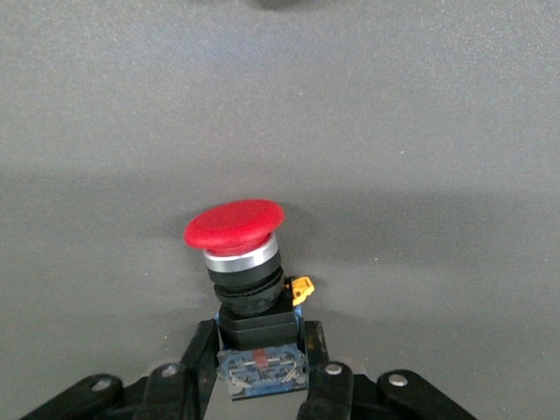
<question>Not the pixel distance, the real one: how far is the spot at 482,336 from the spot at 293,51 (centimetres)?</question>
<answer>16.2 cm</answer>
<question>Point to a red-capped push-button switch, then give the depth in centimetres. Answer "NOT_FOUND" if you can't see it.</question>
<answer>247,277, 14.2 cm</answer>
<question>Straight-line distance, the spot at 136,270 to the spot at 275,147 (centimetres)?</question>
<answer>8.6 cm</answer>
